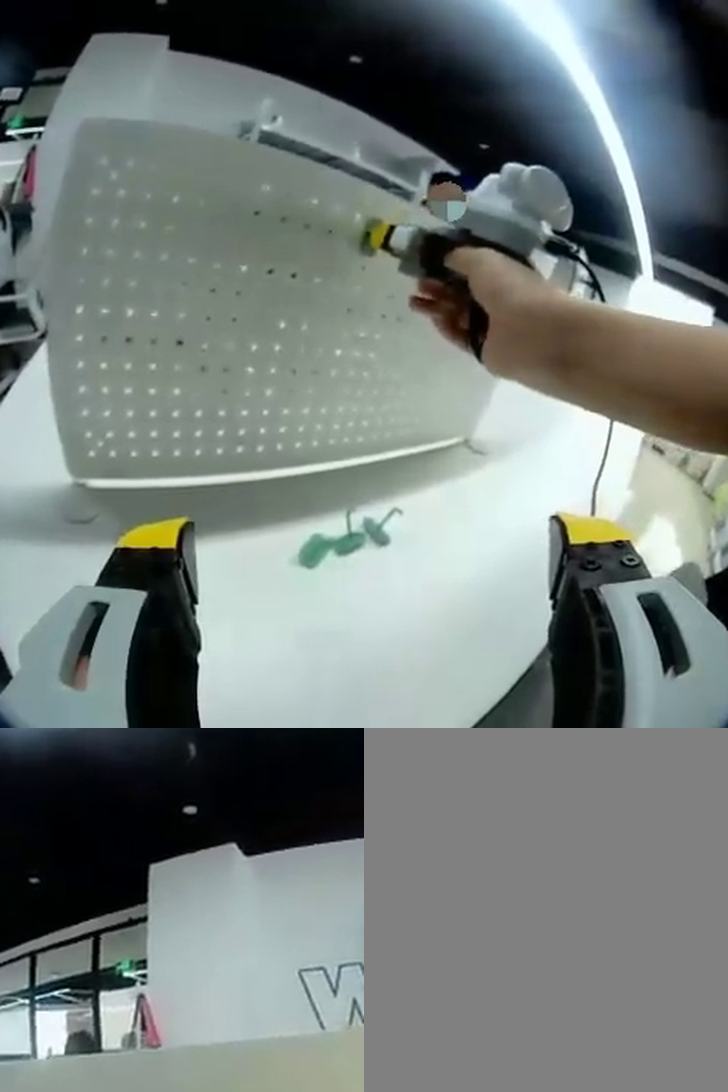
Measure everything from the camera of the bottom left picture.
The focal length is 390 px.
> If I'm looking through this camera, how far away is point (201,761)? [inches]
In this image, the depth of point (201,761) is roughly 90.1 in.
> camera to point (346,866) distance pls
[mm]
The camera is separated from point (346,866) by 2657 mm.
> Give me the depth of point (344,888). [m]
From the lens, point (344,888) is about 2.606 m away.
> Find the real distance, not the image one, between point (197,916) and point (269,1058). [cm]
The 3D distance between point (197,916) and point (269,1058) comes to 278.3 cm.
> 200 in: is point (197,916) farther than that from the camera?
No
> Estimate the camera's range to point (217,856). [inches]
The distance between the lens and point (217,856) is 118.7 in.
